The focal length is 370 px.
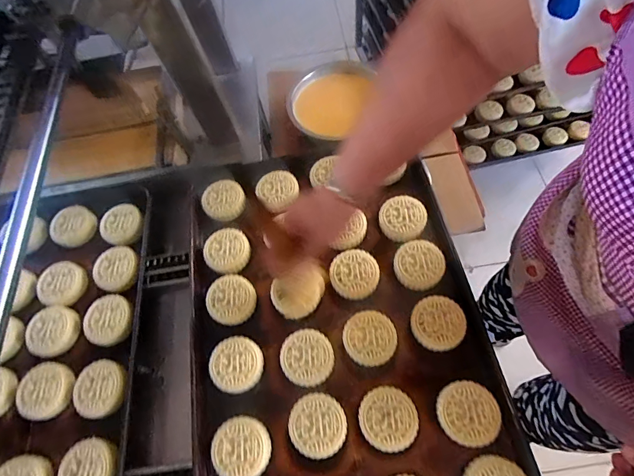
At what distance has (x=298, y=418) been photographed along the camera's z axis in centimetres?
46.9

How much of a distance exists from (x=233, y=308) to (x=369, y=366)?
21.1 cm

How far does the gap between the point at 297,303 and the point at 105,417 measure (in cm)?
31.2

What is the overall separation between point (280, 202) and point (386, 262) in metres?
0.199

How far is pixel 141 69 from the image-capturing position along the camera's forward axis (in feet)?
2.488

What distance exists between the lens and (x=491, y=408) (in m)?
0.447

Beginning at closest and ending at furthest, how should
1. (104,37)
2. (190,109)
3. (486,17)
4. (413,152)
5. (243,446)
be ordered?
1. (486,17)
2. (413,152)
3. (243,446)
4. (104,37)
5. (190,109)

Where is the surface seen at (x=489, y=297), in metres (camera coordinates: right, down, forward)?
(0.398, 0.138, 0.854)

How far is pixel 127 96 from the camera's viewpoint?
68.6 cm

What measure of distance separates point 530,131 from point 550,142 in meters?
0.099

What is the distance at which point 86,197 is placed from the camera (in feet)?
2.239

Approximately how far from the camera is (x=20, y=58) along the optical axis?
0.562 meters

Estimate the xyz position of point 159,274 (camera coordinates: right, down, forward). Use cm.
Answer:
(-26.2, 6.0, 61.3)

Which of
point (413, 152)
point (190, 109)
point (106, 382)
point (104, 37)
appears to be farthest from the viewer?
point (190, 109)

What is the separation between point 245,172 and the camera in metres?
0.640

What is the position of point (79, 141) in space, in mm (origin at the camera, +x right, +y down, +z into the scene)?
(-435, -177, 678)

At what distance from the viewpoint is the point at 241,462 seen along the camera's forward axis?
0.452 metres

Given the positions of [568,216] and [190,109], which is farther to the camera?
[190,109]

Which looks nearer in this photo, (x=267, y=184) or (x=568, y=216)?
(x=568, y=216)

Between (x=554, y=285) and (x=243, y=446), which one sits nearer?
(x=243, y=446)

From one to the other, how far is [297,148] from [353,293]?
497 millimetres

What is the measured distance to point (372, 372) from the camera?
499mm

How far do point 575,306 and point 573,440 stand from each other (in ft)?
1.181
